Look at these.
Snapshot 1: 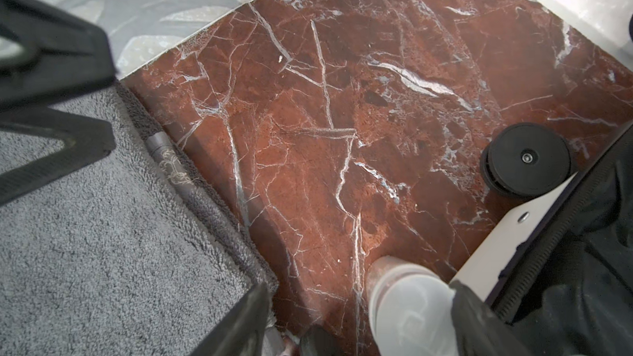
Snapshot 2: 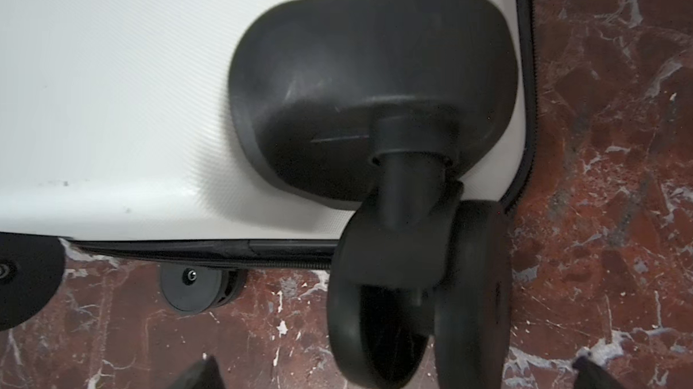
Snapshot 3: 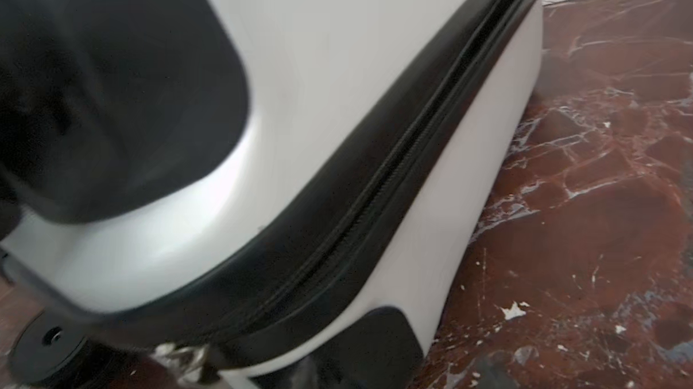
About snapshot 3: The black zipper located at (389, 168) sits 76mm from the gripper's fingertips.
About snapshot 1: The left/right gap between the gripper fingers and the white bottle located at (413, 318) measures 23mm right.
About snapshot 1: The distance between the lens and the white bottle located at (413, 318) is 99mm.
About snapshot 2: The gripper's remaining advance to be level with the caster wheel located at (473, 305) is 7mm.
